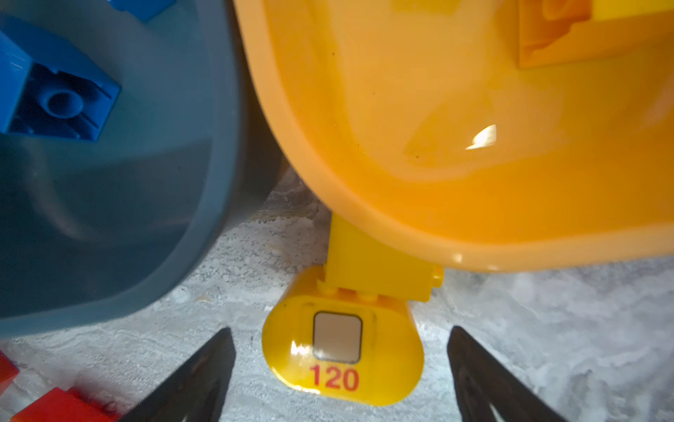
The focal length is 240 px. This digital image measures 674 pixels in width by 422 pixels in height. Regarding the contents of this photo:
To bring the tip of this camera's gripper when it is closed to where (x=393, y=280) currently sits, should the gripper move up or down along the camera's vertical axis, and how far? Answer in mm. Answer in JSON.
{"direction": "up", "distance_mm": 24}

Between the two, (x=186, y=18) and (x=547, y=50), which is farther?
(x=186, y=18)

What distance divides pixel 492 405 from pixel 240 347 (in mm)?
121

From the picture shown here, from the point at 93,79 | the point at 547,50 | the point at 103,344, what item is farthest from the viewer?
the point at 103,344

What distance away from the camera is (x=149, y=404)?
0.208 ft

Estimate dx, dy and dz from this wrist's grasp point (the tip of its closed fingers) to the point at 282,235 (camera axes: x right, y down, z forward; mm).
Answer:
(-28, -36, 27)

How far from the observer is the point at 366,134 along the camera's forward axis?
0.347ft

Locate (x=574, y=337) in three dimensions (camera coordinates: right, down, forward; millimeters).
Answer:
(111, 59, 112)

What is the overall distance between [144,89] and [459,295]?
0.181m

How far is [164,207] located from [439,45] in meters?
0.149

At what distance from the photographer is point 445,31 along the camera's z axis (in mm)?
99

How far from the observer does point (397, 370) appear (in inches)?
3.75

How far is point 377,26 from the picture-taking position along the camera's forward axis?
10.1 centimetres

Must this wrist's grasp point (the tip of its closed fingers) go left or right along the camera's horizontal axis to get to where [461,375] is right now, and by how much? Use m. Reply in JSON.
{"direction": "right", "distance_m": 0.046}

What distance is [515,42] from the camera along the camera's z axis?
97 mm

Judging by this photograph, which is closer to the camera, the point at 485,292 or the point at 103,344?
the point at 485,292

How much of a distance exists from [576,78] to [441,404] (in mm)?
155

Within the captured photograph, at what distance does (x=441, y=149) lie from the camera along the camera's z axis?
0.104m

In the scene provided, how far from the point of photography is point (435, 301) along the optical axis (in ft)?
0.386

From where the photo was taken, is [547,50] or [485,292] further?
[485,292]

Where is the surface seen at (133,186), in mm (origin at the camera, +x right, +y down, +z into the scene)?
(-107, -9, 123)

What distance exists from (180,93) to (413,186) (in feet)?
0.385

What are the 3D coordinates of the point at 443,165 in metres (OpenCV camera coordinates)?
(0.046, -0.016, 0.105)

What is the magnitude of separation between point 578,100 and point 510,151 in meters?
0.031

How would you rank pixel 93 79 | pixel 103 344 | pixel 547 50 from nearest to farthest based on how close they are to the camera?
pixel 547 50, pixel 93 79, pixel 103 344

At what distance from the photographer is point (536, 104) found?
9.9cm

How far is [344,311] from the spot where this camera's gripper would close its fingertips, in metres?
0.011
